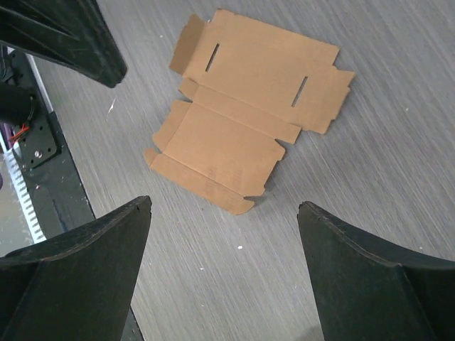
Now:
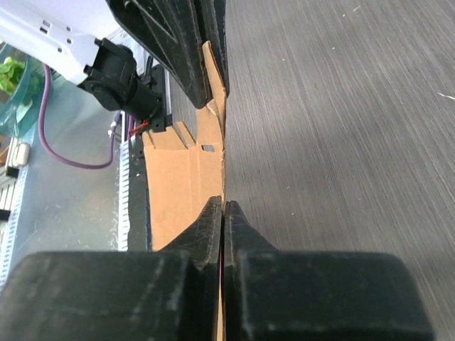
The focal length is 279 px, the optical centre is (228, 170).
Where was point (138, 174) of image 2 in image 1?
[37, 186]
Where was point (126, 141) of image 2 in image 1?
[9, 150]
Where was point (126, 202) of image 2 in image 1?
[34, 218]
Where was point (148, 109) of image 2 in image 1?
[23, 111]
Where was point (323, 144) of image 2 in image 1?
hidden
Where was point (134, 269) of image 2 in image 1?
on the gripper
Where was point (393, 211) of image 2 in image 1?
[284, 180]
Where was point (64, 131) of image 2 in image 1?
out of view
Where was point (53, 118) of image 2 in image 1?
out of view
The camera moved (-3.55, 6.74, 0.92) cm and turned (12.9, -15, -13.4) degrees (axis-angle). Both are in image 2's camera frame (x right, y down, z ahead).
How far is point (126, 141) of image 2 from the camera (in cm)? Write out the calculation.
Same point in image 1: (9, 150)
Lens distortion: small
Without the rotation = (9, 150) rotated by (-12.9, 15, 13.4) degrees = (111, 176)
Parallax in y = 176 - 141 = 35 px
Pixels from centre = 176 - 170 = 6 px
Depth = (focal length · move down - pixels from centre · move ahead) / parallax = (279 · 6.74 - 6 · 0.92) / 35 = (1880.46 - 5.52) / 35 = 1874.94 / 35 = 53.6 cm
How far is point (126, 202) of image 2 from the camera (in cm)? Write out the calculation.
Same point in image 1: (34, 218)
Lens distortion: small
Without the rotation = (34, 218) rotated by (-12.9, 15, 13.4) degrees = (109, 239)
Parallax in y = 239 - 202 = 37 px
Pixels from centre = 239 - 170 = 69 px
Depth = (focal length · move down - pixels from centre · move ahead) / parallax = (279 · 6.74 - 69 · 0.92) / 37 = (1880.46 - 63.48) / 37 = 1816.98 / 37 = 49.1 cm
